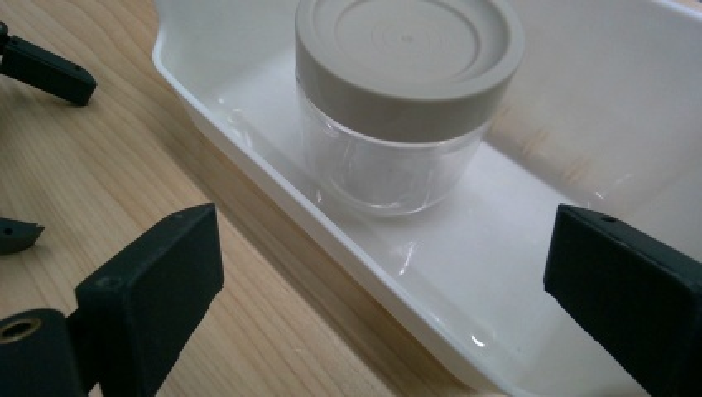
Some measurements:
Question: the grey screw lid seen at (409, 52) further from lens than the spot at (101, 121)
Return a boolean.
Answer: False

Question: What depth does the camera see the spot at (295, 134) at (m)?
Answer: 0.210 m.

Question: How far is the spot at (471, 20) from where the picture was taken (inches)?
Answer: 5.2 in.

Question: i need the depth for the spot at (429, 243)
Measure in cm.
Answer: 17.8 cm.

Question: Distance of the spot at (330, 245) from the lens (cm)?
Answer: 14.3 cm.

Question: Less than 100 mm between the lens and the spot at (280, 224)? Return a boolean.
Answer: False

